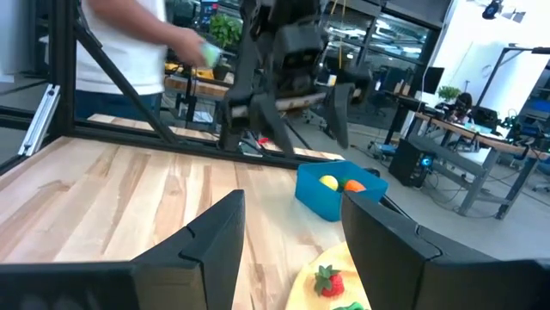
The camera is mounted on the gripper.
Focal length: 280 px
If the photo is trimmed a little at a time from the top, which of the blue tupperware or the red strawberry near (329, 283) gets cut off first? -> The blue tupperware
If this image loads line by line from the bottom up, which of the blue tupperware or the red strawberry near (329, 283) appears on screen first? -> The red strawberry
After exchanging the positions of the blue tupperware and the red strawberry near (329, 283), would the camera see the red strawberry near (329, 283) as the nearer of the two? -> No
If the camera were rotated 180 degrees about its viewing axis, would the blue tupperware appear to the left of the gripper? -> Yes
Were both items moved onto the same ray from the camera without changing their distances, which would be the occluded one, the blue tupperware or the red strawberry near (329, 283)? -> The blue tupperware
